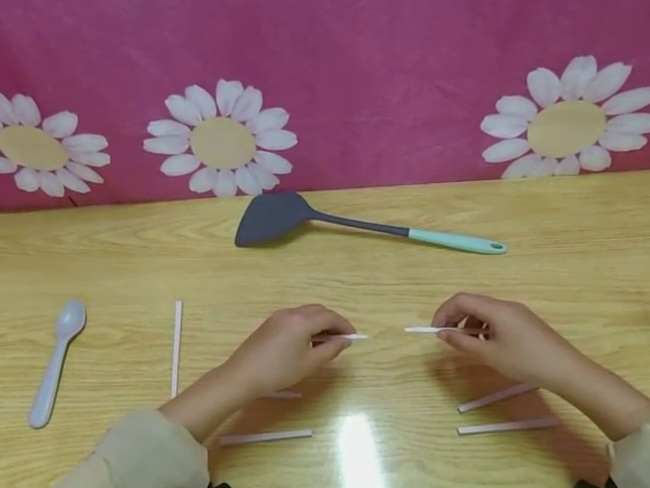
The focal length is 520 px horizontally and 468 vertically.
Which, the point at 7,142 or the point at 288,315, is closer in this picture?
the point at 288,315

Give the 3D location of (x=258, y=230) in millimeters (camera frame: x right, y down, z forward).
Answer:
(-84, -18, 647)

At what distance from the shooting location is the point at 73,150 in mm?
591

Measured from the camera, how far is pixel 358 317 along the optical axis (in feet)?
1.851

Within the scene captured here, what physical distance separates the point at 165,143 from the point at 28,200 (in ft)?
0.727

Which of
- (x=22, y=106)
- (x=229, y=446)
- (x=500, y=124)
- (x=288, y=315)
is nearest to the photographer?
(x=288, y=315)

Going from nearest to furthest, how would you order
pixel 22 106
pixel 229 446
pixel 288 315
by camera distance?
pixel 288 315, pixel 229 446, pixel 22 106

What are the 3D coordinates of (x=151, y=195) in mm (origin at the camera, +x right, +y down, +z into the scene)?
(-234, -73, 681)

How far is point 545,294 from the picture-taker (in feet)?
1.895

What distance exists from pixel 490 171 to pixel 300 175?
23.8cm

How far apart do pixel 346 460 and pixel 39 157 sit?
0.512 m

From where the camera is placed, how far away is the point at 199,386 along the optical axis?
39.6 centimetres

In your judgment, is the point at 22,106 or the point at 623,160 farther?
the point at 623,160

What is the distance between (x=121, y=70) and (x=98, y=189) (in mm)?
198

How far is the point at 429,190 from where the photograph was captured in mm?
688

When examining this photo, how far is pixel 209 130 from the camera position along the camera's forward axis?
0.616 metres

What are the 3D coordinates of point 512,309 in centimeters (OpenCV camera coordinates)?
(14.6, 5.7, 43.3)

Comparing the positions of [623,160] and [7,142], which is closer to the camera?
[7,142]

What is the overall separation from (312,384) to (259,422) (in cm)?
6.6

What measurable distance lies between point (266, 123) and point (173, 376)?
0.334 m

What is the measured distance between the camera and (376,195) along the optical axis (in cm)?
68.6

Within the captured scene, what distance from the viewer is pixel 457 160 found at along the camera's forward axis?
26.50 inches

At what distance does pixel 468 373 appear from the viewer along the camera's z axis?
1.711ft
